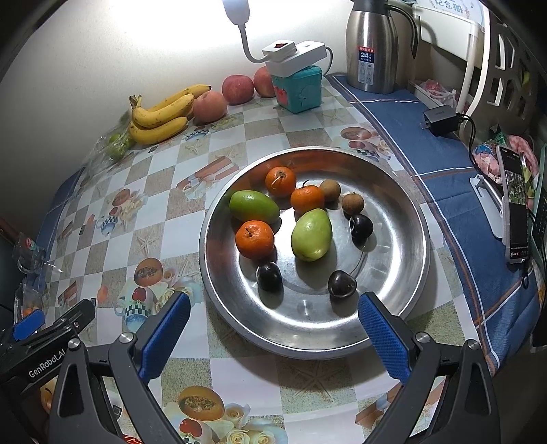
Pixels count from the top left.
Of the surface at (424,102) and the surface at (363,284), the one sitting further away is the surface at (424,102).
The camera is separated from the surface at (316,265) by 210 millimeters.
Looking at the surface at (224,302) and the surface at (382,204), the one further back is the surface at (382,204).
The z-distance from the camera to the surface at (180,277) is 230 millimeters.
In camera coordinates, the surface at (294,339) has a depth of 163 millimeters.
